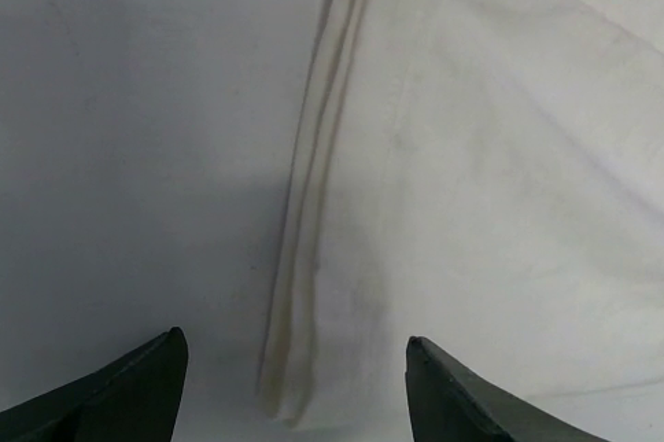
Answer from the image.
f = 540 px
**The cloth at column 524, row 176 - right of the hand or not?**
Yes.

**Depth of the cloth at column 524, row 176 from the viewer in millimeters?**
181 millimetres.

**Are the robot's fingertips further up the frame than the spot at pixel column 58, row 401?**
Yes.

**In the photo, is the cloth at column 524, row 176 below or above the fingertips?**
Above.

